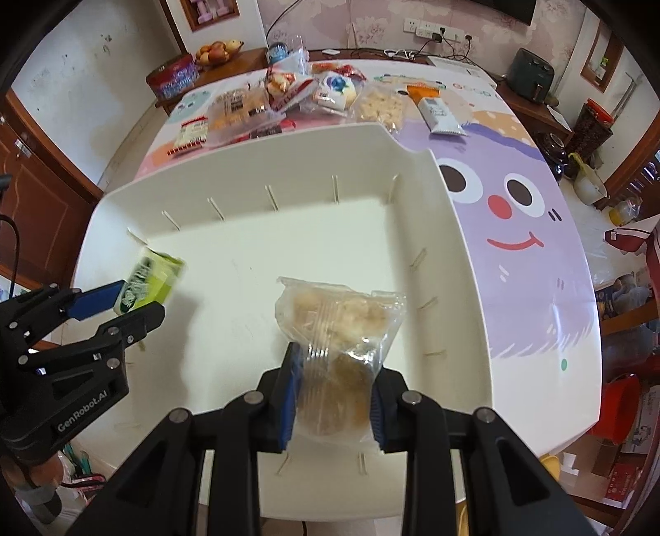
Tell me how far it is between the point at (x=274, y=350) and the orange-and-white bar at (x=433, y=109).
roughly 348mm
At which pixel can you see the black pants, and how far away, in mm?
I can't tell, because I don't see any black pants.
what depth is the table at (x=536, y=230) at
roughly 215mm
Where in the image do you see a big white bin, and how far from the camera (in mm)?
(x=466, y=264), 120mm
